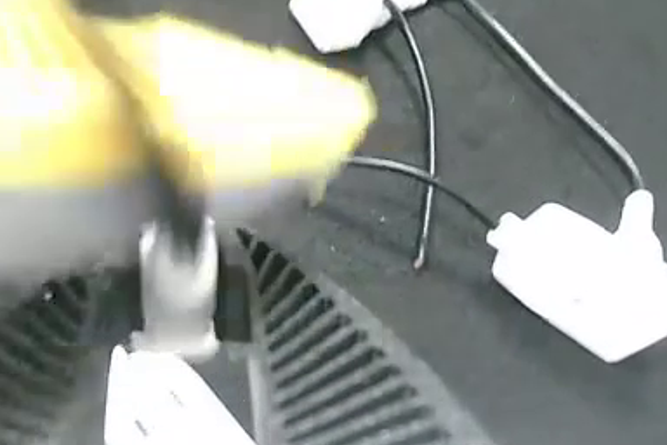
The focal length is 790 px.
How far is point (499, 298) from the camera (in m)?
0.262
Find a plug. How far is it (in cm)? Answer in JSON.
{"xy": [582, 275], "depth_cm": 24.8}
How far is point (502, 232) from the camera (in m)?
0.262
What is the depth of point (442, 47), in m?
0.331
